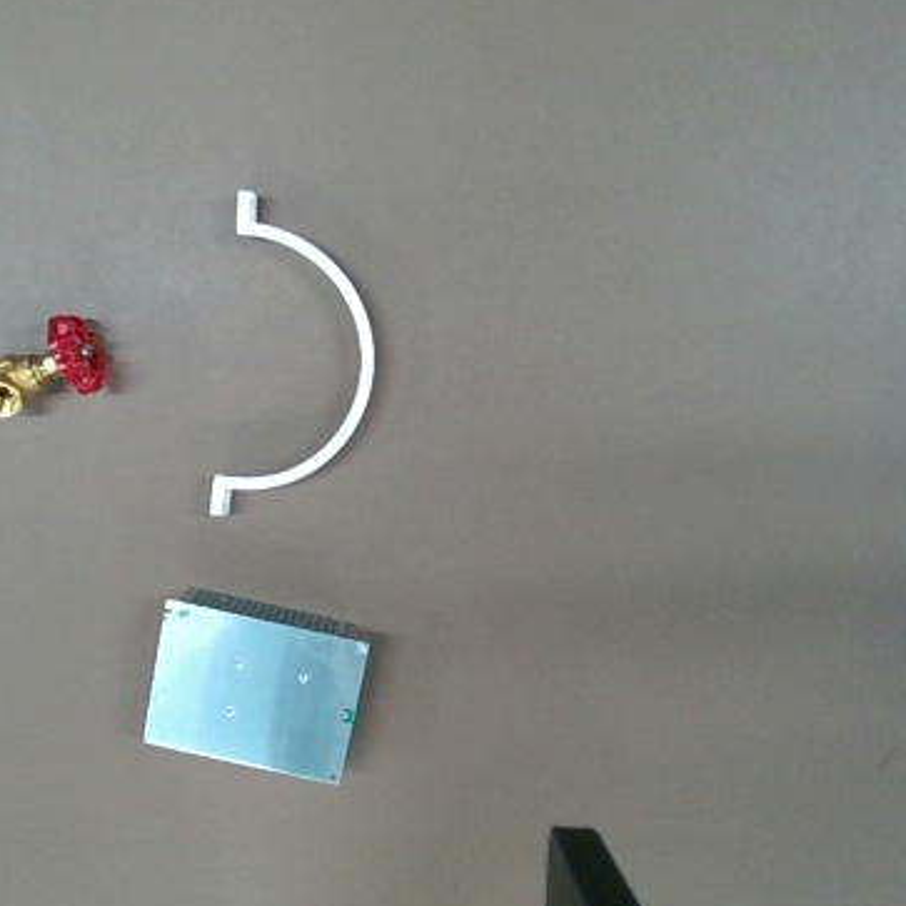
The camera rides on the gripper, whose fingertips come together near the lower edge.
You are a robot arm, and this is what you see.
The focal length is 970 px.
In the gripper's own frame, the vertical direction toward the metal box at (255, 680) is down.
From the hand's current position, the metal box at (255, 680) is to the left.
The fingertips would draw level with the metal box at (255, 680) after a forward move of 17in.
